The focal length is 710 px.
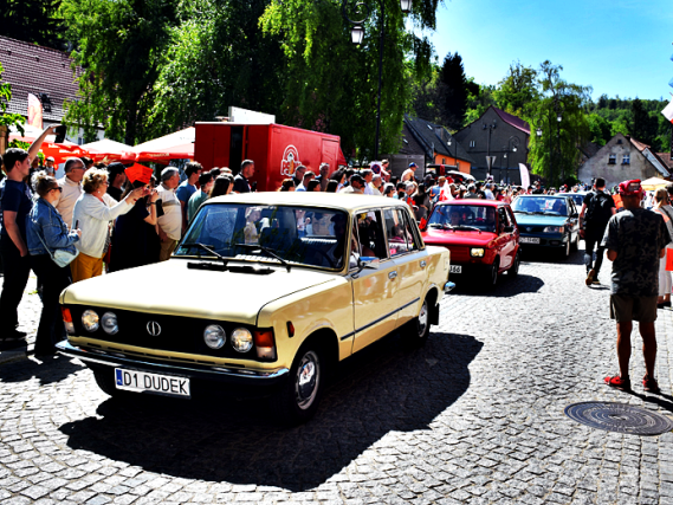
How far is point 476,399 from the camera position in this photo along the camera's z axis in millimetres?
6142

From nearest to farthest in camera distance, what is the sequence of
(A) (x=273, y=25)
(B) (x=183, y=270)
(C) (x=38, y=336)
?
(B) (x=183, y=270), (C) (x=38, y=336), (A) (x=273, y=25)

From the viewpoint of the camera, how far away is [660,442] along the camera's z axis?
5239 millimetres

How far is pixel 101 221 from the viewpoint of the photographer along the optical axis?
743 cm

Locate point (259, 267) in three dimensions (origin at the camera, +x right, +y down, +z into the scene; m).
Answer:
(-0.60, 0.12, 5.64)

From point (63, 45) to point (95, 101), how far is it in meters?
36.2

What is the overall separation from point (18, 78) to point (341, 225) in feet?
145

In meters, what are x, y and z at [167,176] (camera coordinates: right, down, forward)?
(-1.99, -0.89, 8.49)

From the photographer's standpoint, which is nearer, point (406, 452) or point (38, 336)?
point (406, 452)

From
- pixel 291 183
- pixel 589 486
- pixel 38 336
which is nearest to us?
pixel 589 486

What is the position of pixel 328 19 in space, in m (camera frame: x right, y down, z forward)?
(-0.32, -9.20, 28.01)

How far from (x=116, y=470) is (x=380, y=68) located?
20.9 meters

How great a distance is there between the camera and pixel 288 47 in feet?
95.2

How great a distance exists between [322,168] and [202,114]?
684 inches

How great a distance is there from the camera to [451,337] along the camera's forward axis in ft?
28.4

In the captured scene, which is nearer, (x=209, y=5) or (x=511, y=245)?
(x=511, y=245)

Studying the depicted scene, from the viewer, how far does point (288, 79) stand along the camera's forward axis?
2939cm

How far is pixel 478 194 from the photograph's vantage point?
21276 mm

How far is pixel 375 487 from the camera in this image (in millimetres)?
4264

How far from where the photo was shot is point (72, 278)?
7.70 metres

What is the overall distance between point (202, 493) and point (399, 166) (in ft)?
182

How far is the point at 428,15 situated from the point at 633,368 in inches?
970
